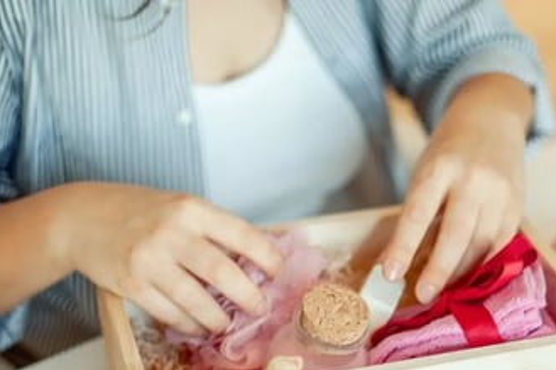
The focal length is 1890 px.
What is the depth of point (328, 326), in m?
1.110
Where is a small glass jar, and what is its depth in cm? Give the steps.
Pixel: (325, 330)
Edge pixels: (269, 357), (364, 303)
Apparent span = √((364 − 269)² + (357 − 303)²) = 109 px
Actual span ≈ 6.4 cm
Distance from the camera = focal length × actual span ÷ apparent span = 1890 × 6.4 ÷ 109 = 111.0 cm
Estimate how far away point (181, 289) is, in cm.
114.5
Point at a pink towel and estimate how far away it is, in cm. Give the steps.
Pixel: (450, 333)
Edge pixels: (369, 355), (545, 298)
Apparent span = √((545 − 369)² + (355 − 298)²) = 185 px
Actual span ≈ 10.9 cm
Distance from the camera = focal length × actual span ÷ apparent span = 1890 × 10.9 ÷ 185 = 111.4 cm
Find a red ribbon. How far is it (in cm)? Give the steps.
Pixel: (470, 296)
Edge pixels: (374, 345), (536, 252)
Apparent span = √((536 − 374)² + (345 − 252)²) = 187 px
Actual span ≈ 11.4 cm
Distance from the camera = focal length × actual span ÷ apparent span = 1890 × 11.4 ÷ 187 = 115.2 cm
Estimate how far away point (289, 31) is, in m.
1.428
